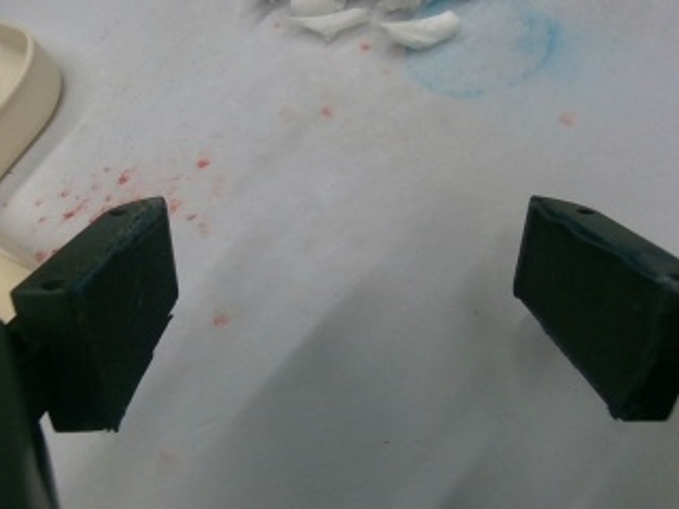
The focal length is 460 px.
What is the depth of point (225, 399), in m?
0.12
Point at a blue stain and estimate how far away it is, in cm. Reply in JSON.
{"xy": [506, 45], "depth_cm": 14.2}
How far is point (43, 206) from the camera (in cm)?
17.4
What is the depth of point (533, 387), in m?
0.10
